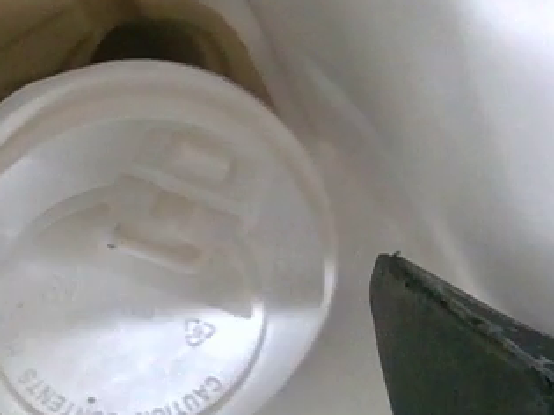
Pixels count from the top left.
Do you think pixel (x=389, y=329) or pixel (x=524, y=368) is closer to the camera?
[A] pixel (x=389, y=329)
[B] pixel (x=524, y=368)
[B] pixel (x=524, y=368)
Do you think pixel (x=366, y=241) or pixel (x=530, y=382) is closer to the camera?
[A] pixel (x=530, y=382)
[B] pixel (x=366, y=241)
[A] pixel (x=530, y=382)
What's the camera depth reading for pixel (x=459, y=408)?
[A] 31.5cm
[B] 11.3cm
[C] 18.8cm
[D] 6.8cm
[B] 11.3cm
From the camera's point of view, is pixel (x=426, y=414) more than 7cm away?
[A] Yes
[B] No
[A] Yes
